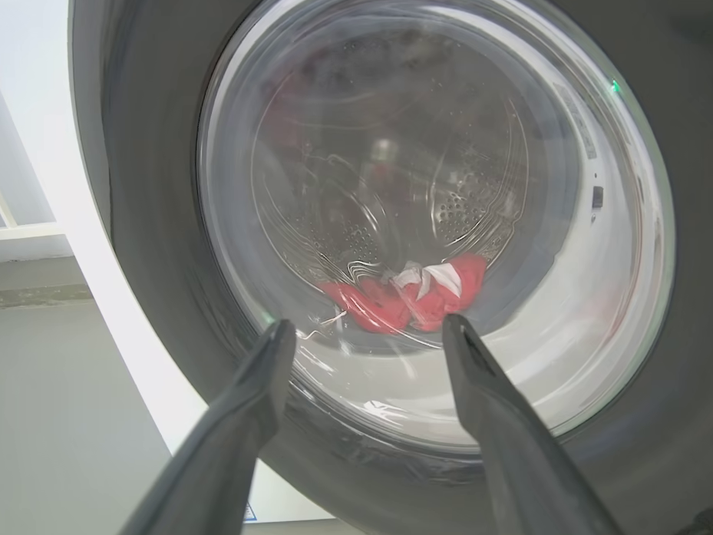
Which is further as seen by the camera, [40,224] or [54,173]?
[40,224]

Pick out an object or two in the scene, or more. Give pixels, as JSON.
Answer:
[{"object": "clothes", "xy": [418, 292]}]

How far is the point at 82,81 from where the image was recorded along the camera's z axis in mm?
249

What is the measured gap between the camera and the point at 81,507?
1.958 feet

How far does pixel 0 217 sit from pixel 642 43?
1.51 meters

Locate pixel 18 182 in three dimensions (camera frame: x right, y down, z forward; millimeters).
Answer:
(-940, -237, 1056)

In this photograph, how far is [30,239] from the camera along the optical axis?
115.1cm

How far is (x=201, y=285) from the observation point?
1.058 feet

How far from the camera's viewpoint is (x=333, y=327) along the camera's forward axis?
1.299 ft

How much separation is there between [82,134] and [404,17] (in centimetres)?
23.6

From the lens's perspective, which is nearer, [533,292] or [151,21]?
[151,21]

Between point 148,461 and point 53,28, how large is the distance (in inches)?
26.27

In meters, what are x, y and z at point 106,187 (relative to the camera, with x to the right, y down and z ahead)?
(-0.175, -0.056, 0.268)

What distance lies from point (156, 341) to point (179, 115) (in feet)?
0.71

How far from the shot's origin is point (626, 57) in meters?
0.22

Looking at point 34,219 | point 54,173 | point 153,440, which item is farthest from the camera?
point 34,219

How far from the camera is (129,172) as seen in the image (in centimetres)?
27.0

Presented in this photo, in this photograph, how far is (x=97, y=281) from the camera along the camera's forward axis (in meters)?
0.34
